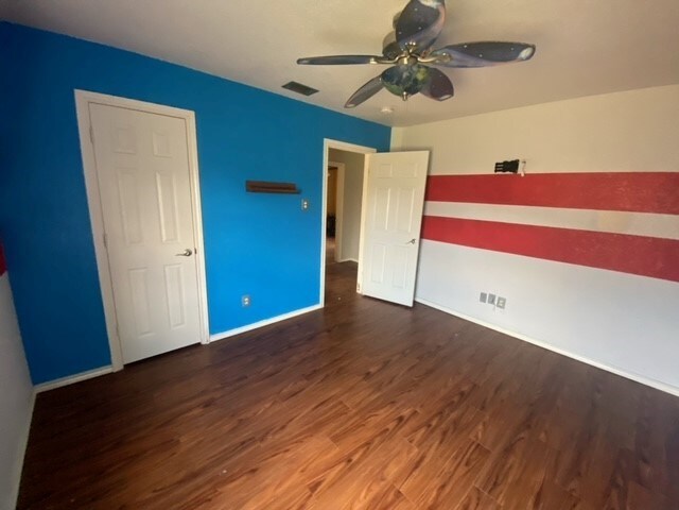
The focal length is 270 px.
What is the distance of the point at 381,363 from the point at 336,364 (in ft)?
1.27

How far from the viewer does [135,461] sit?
144 centimetres

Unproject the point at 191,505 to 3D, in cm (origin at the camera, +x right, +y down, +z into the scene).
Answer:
(-68, 114, 125)

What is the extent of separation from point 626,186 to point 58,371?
445 cm

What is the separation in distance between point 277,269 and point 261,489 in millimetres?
1915

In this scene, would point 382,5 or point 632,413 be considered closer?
point 382,5

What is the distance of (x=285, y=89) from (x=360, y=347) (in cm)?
246

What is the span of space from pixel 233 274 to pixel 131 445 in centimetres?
141

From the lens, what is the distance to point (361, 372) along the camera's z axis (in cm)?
225

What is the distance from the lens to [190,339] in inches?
96.7

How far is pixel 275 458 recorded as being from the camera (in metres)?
1.50

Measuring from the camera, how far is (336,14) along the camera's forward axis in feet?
4.57

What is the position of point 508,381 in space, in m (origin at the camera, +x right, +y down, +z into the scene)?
(1.35, 1.02, 2.20)

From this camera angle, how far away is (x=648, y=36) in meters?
1.44

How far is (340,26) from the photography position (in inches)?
58.6

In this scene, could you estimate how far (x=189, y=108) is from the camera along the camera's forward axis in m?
2.13

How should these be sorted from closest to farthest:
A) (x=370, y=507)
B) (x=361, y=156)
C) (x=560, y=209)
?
(x=370, y=507) < (x=560, y=209) < (x=361, y=156)

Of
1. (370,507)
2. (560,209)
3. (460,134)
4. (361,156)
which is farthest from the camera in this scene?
(361,156)

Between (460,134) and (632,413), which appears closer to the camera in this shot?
(632,413)

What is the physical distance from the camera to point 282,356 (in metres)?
2.41

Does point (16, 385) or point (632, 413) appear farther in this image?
point (632, 413)

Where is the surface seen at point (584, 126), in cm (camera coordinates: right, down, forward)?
(208, -109, 233)

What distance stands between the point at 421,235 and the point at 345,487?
2891mm
